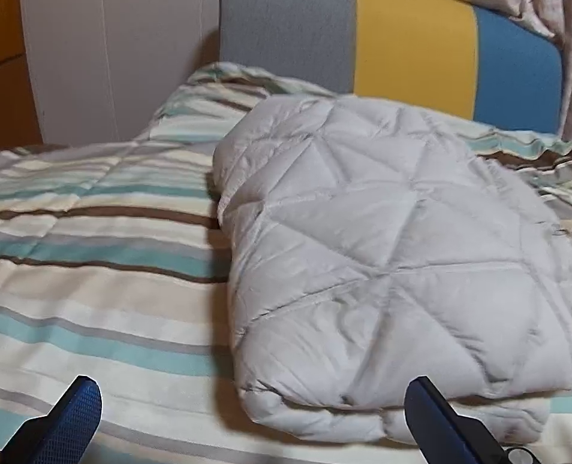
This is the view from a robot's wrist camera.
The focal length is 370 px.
How far is it from point <536, 365> over to the striped bed at pixel <27, 298>?
Answer:
Approximately 15 in.
how far behind the light grey quilted jacket at pixel <397, 267>, depth-wise, is the striped bed at pixel <27, 298>?
Answer:
Something like 3 in.
In this picture, how far from the camera is point <548, 355>?
Answer:
Its depth is about 7 in.
I want the depth gap: how far behind point <109, 351> is point <177, 8>?
Answer:
By about 36 in.
is point <216, 160> further away than 6 in from cam
Answer:
Yes.
Checking: how far is point <24, 417> from my camera right now?
Answer:
Estimated at 7 in.
